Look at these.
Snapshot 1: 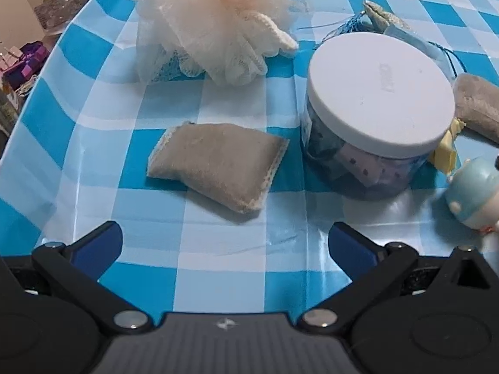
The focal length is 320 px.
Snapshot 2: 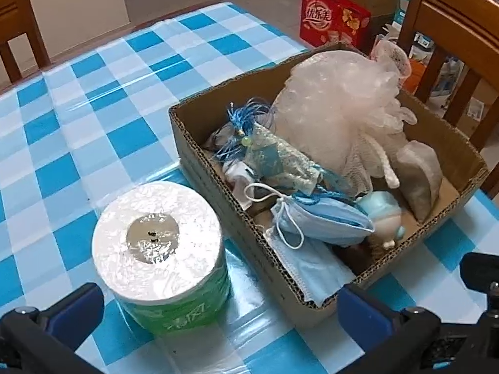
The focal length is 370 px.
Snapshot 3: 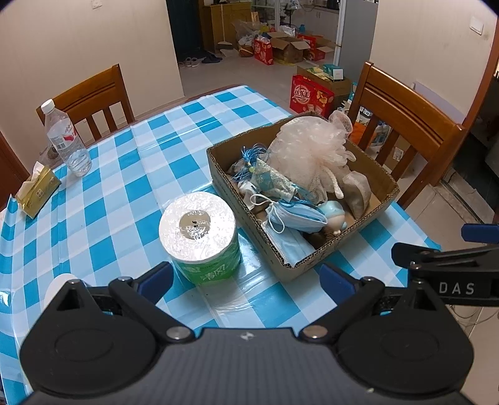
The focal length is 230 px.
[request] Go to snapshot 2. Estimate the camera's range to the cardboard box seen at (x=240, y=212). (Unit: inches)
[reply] 12.0 inches.
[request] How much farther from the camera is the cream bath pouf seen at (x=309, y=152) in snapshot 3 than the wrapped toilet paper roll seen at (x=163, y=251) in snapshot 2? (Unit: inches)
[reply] 3.2 inches.
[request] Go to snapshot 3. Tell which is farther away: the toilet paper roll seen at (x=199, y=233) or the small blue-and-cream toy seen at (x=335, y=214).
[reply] The small blue-and-cream toy.
